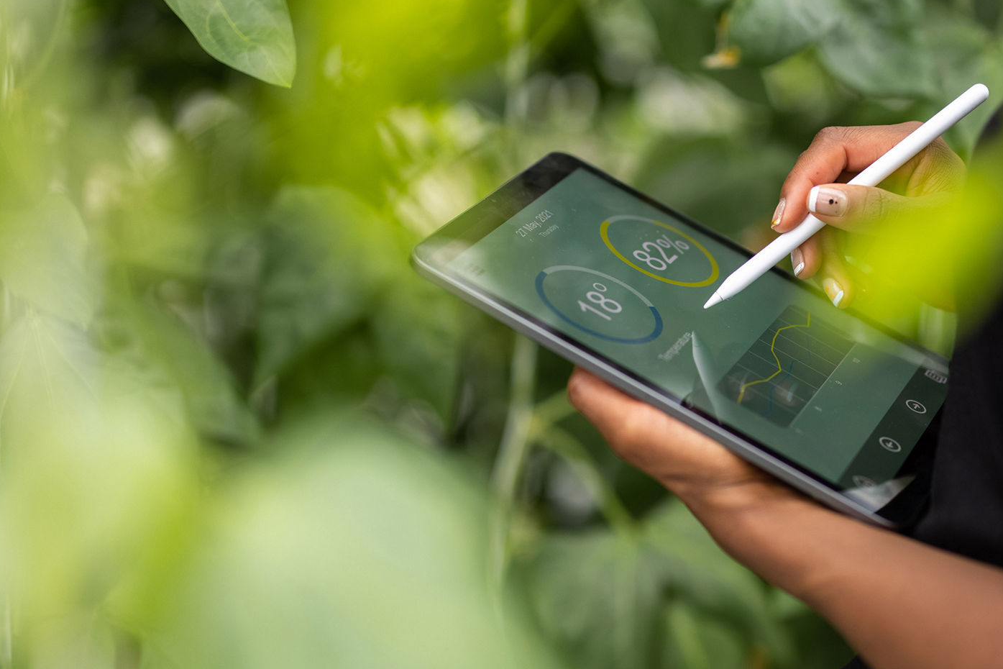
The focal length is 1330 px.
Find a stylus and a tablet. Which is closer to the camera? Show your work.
Stylus: pixel (861, 178), depth: about 51.7 cm
Tablet: pixel (690, 352), depth: about 57.4 cm
Compare the depths: 51.7 < 57.4
Closer: stylus
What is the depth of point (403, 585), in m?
0.25
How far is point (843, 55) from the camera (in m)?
0.62
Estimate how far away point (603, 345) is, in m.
0.57
